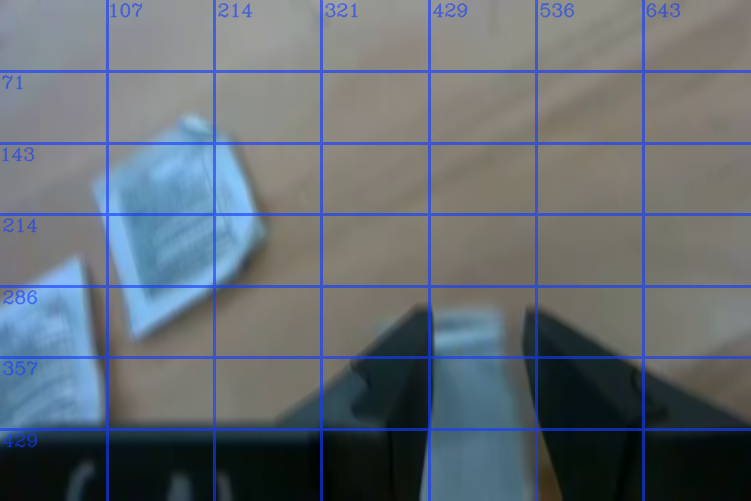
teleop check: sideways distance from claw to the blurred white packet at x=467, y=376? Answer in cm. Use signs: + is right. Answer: -0.4
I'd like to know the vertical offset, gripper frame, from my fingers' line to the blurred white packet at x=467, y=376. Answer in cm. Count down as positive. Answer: 1.0
